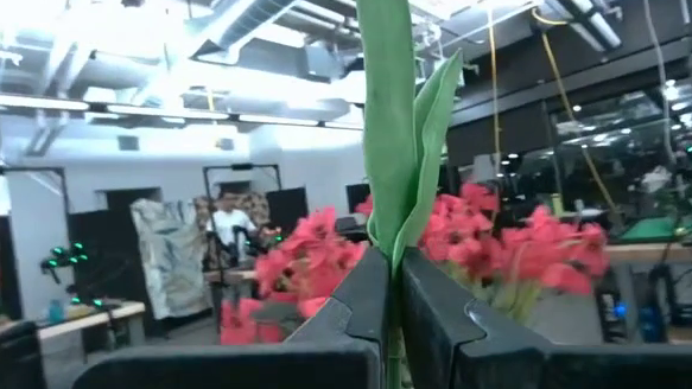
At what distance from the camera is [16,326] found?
1364 mm

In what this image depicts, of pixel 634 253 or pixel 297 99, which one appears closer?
pixel 634 253

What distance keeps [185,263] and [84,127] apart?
1.76 m

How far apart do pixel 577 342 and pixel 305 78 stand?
324.2 cm

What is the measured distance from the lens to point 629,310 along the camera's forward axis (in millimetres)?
1662

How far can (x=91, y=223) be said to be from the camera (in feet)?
12.25

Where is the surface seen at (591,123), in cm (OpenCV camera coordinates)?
(281.9, -81.1, 431.1)

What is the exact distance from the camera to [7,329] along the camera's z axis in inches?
53.27

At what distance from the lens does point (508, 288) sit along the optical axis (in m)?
0.27

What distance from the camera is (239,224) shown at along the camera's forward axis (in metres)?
3.81

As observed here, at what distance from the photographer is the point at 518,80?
467.7 centimetres

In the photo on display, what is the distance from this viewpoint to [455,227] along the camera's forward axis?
267 millimetres

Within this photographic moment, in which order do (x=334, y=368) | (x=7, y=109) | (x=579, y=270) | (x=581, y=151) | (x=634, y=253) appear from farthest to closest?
(x=581, y=151) > (x=7, y=109) > (x=634, y=253) > (x=579, y=270) > (x=334, y=368)

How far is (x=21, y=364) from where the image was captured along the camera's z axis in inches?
52.85

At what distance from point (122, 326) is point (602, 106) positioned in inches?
199.45

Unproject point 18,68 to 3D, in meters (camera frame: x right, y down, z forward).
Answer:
(-2.638, -1.018, 3.170)

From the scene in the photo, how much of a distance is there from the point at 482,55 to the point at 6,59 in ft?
15.89

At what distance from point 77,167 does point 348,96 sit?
2.98 m

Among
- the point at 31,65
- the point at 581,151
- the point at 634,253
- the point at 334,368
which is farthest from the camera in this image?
the point at 581,151

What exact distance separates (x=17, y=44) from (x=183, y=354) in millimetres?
3916

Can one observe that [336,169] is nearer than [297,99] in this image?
No

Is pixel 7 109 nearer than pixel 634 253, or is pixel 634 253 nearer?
pixel 634 253

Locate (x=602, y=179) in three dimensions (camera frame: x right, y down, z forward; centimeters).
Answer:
(288.1, -16.7, 420.7)
